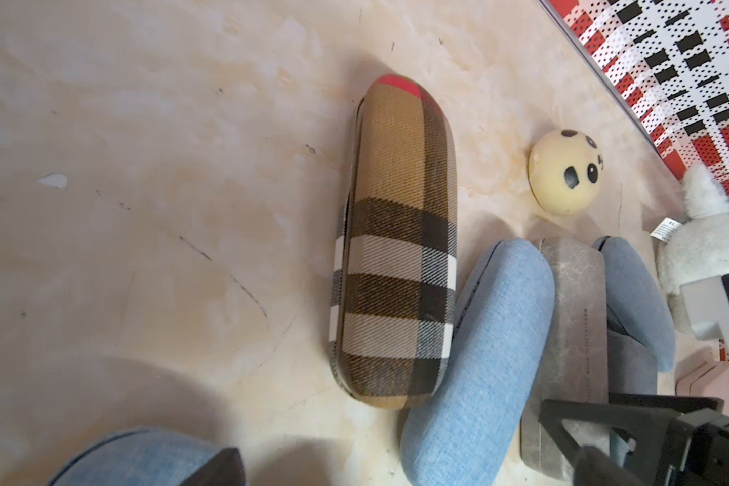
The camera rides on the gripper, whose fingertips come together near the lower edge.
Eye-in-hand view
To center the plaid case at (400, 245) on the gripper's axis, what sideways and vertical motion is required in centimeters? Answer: left: 0.3; up: 2.7
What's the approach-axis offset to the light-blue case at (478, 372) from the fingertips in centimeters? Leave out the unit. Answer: 7.9
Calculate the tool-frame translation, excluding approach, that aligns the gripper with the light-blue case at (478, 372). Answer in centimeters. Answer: right: 3.9; down: 4.0
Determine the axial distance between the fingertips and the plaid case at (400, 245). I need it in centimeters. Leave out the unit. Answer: 8.2
